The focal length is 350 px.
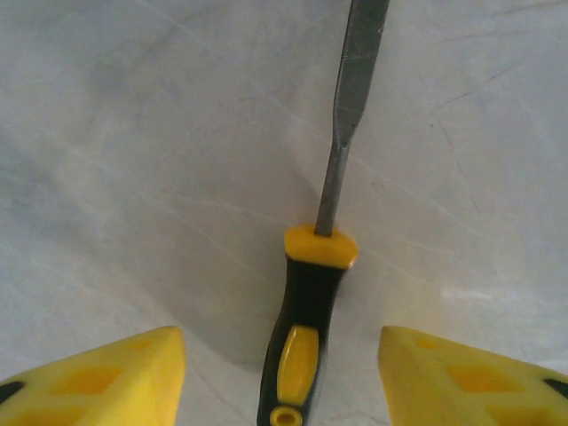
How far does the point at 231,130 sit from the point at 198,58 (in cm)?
1.7

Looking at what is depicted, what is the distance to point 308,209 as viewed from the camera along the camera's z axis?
0.280 ft

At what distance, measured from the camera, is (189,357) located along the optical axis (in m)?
0.105

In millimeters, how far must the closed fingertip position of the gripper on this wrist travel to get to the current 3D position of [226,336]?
18

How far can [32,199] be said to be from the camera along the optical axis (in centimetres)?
9.0

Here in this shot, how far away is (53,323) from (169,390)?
0.158 feet

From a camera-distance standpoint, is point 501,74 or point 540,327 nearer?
point 501,74

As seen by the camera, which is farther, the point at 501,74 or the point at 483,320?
the point at 483,320

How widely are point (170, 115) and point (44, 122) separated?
0.103 feet

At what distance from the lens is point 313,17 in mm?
71

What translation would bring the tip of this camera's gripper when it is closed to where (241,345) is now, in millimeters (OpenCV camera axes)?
(-12, 3, 9)

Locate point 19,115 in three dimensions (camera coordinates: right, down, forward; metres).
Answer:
(-0.062, -0.024, 0.083)

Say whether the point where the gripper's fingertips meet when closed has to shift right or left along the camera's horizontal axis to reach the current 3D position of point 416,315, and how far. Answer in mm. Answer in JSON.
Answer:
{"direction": "right", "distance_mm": 36}

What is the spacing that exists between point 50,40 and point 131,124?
0.024 meters

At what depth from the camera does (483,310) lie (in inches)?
3.60

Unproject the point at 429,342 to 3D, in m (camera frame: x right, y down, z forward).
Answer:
(0.035, 0.030, 0.080)

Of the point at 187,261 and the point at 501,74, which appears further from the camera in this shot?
the point at 187,261

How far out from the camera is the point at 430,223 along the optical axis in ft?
0.276

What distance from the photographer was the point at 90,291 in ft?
0.325

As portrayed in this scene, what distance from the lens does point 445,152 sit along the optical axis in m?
0.078

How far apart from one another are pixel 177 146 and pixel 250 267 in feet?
0.117

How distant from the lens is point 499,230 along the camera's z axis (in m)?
0.083

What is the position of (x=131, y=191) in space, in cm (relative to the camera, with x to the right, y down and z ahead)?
(-3.7, -0.6, 8.7)

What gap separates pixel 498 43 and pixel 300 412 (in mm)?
96

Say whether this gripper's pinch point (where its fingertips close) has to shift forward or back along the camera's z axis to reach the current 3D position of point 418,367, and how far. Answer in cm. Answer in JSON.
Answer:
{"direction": "back", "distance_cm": 2.3}
